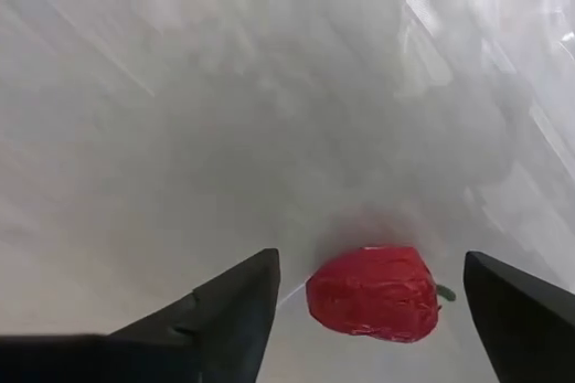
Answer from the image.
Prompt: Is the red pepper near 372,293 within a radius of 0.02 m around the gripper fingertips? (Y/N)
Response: Y

